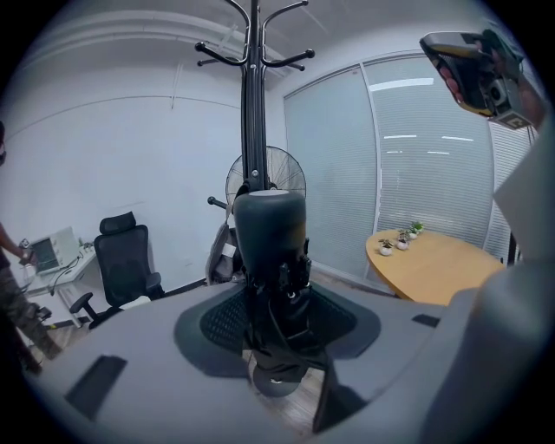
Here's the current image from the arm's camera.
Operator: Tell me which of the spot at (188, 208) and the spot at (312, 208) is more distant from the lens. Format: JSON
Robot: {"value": "spot at (312, 208)"}
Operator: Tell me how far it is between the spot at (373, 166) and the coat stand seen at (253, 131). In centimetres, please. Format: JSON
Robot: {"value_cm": 124}
